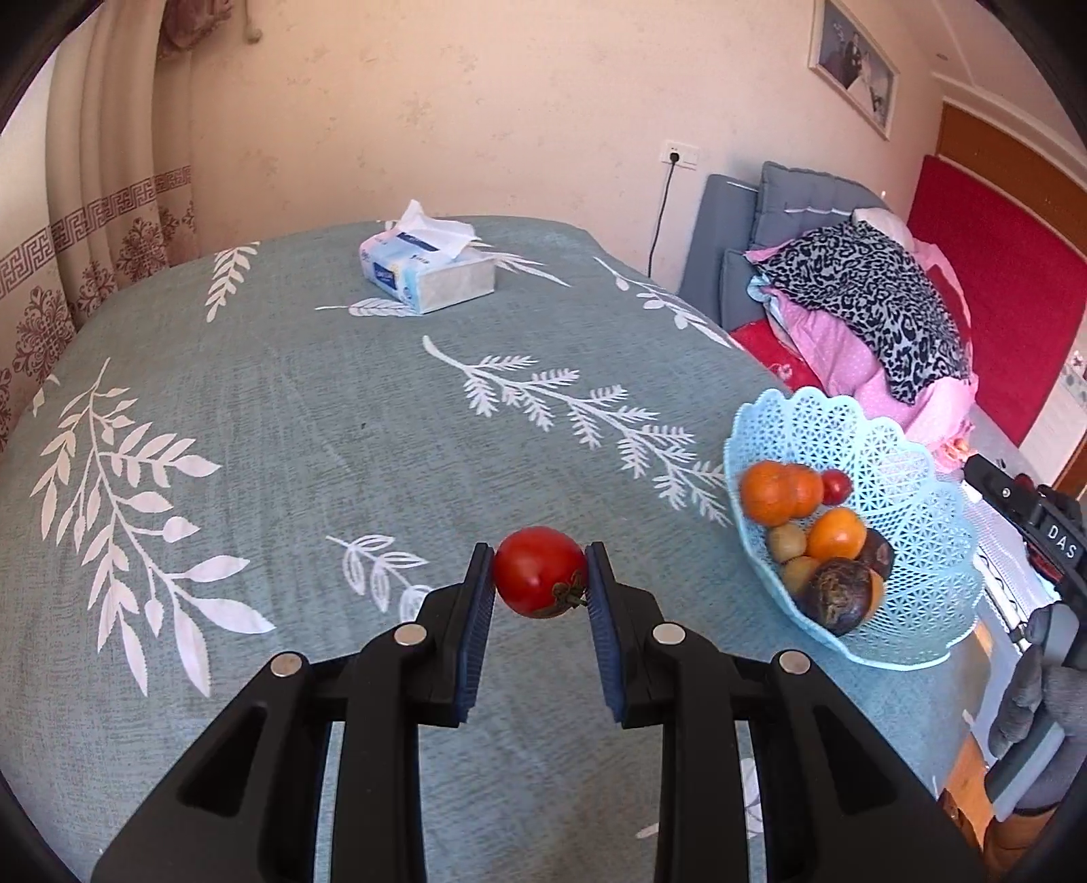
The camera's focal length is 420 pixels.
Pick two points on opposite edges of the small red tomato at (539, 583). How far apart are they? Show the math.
Real size ≈ 2.6 cm
Edges: (539, 526), (539, 617)
Size in the image = 617 - 526 = 91 px
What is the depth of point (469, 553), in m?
0.21
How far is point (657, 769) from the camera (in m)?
0.13
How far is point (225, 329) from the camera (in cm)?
31.5
